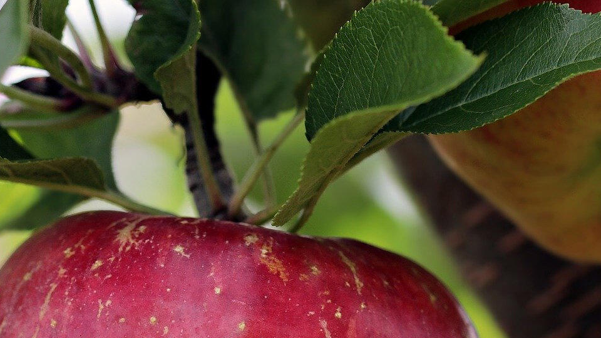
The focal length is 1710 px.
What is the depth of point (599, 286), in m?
0.395
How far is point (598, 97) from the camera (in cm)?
27.2
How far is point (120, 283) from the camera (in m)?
0.251
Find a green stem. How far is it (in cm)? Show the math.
Location: (107, 197)
Opposite edges: (41, 185), (169, 214)
Span in the image = sqrt((169 - 41)^2 + (214 - 185)^2) = 131 px
Actual span ≈ 2.2 cm
Distance from the camera = focal length * actual span / span in the image = 1710 * 2.2 / 131 = 28.7 cm
